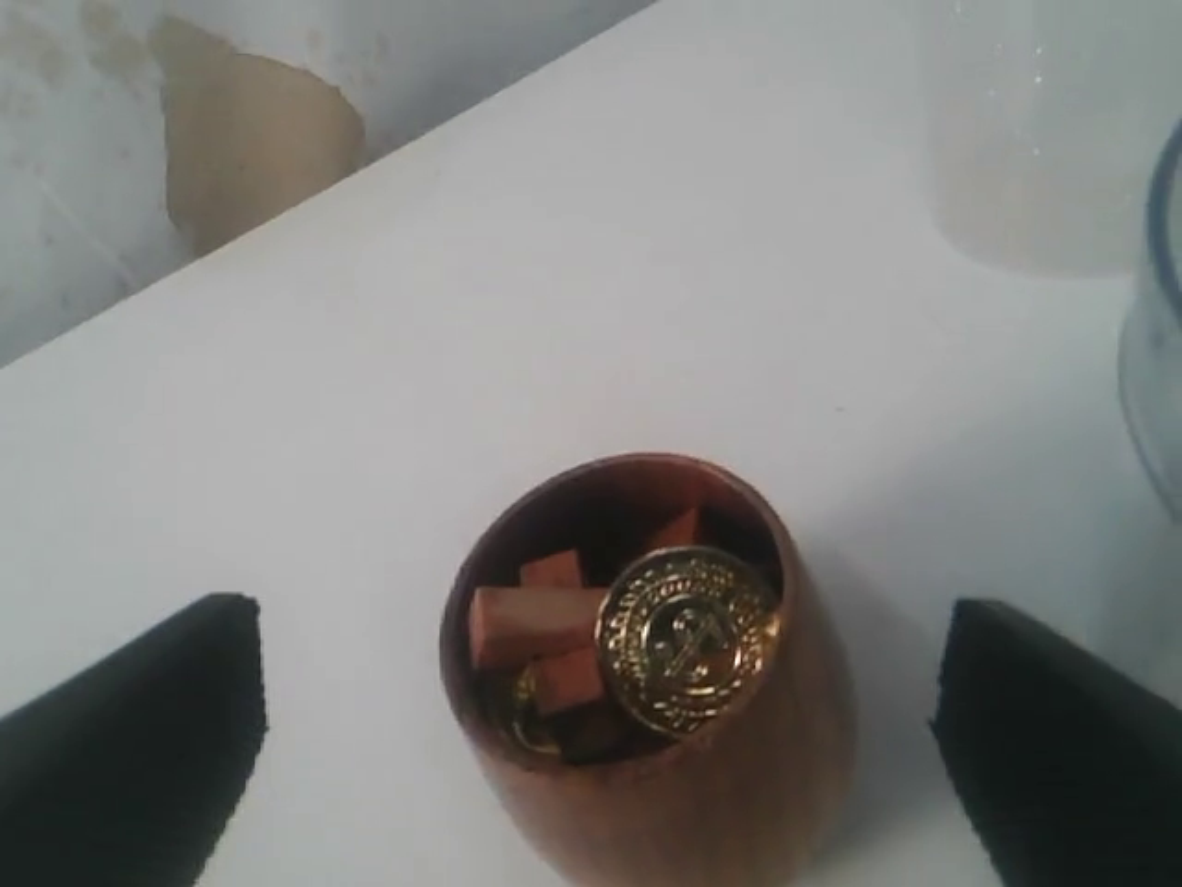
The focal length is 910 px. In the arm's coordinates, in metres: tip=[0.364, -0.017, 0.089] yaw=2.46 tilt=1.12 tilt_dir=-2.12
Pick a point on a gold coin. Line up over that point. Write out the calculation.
Gold coin: at (687, 638)
Going straight down, the gripper lands at: (650, 732)
Error right in the picture ~ 0.006 m
Error up in the picture ~ 0.018 m
Picture right, in the arm's axes = (cos(yaw), sin(yaw)) = (cos(2.46), sin(2.46)) = (-0.777, 0.630)
Picture up, in the arm's axes = (-sin(yaw), cos(yaw)) = (-0.630, -0.777)
Move = error right * picture right + error up * picture up = 0.006 * (-0.777, 0.630) + 0.018 * (-0.630, -0.777) = (-0.016, -0.010) m
Goal = tip + move = (0.364, -0.017) + (-0.016, -0.010) = (0.348, -0.027) m
Distance to move = sqrt((-0.016)**2 + (-0.010)**2) = 0.019 m
Lined up before moving (within 0.02 m)? 0.019 < 0.02, so yes
